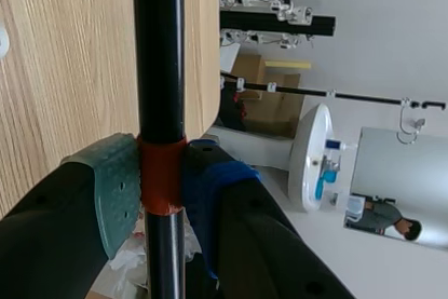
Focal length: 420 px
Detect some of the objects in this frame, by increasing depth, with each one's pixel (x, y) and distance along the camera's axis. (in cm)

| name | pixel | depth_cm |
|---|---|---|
| white sink | [302, 157] | 212.9 |
| cardboard box | [269, 113] | 248.8 |

